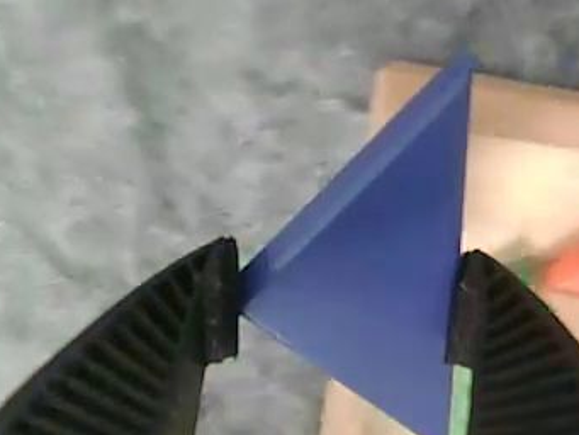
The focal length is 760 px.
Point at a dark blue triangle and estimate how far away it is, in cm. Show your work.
Location: (381, 252)
Edge pixels: (260, 252), (461, 254)
Size in the image = √((461 - 260)² + (254 - 252)²) = 201 px
Physical size ≈ 3.3 cm
Depth = focal length · physical size / size in the image = 760 · 3.3 / 201 = 12.5 cm
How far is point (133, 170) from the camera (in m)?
0.18
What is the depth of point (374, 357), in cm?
12.9
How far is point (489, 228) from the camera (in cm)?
16.3
